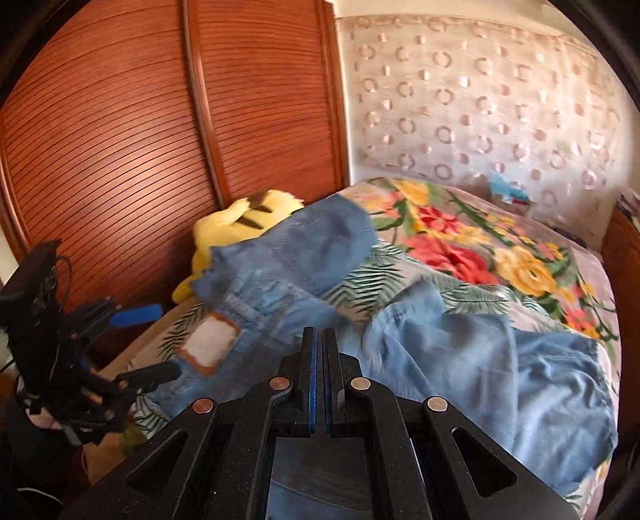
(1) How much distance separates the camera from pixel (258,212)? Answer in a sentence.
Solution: Pixel (258,212) is at a depth of 743 millimeters.
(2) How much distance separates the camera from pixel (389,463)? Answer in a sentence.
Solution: Pixel (389,463) is at a depth of 44 millimeters.
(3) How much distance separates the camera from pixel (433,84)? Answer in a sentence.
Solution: Pixel (433,84) is at a depth of 1284 millimeters.
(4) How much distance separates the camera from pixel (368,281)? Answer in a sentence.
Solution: Pixel (368,281) is at a depth of 437 millimeters.
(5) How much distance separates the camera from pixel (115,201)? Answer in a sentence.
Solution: Pixel (115,201) is at a depth of 502 millimeters.
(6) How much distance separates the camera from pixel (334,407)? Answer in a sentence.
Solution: Pixel (334,407) is at a depth of 69 millimeters.
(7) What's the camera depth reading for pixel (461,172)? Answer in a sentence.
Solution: Pixel (461,172) lies at roughly 1595 millimeters from the camera.
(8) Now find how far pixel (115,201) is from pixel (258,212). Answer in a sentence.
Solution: From pixel (258,212) to pixel (115,201) it is 450 millimeters.
